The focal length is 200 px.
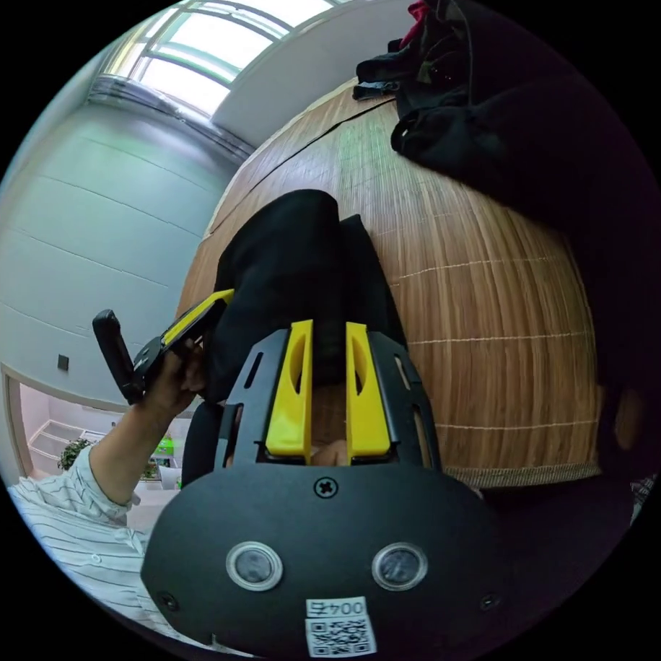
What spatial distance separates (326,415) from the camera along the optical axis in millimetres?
251

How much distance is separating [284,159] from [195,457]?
45.50 inches

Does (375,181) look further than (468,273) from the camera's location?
Yes

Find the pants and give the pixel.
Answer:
[301,272]

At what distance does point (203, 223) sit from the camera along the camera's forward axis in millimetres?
1857

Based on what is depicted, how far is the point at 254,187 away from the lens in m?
0.815

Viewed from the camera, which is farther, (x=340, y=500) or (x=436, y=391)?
(x=436, y=391)

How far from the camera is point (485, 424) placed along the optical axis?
13.8 centimetres

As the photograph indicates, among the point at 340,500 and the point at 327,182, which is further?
the point at 327,182

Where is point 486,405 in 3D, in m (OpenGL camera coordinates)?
(0.142, -0.067, -0.143)

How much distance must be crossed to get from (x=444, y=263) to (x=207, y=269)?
105.5 centimetres

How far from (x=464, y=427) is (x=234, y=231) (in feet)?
3.199

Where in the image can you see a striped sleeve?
(70,517)

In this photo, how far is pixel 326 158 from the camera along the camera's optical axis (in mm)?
458

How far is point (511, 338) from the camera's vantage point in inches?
5.64

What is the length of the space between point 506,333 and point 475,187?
0.669 feet

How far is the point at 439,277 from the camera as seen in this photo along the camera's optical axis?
20.5 centimetres

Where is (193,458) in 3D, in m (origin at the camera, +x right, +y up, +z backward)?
(-0.395, -0.364, -0.427)

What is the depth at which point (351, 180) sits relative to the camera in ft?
1.177
